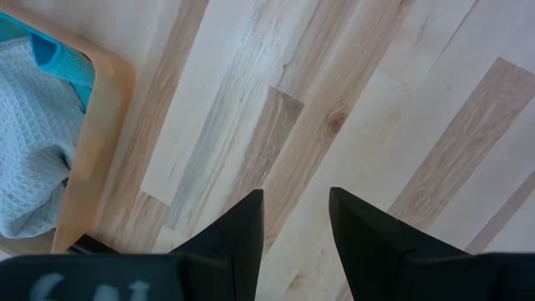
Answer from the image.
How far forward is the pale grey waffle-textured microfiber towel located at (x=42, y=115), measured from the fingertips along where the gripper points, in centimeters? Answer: 15.1 centimeters
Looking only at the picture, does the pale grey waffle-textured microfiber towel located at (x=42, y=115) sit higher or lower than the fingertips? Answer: higher
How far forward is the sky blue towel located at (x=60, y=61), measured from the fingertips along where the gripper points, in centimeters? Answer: 14.8 centimeters
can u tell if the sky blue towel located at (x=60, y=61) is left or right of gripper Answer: left
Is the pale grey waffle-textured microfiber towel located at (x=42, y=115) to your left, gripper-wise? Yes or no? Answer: yes
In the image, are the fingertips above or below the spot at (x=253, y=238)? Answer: above
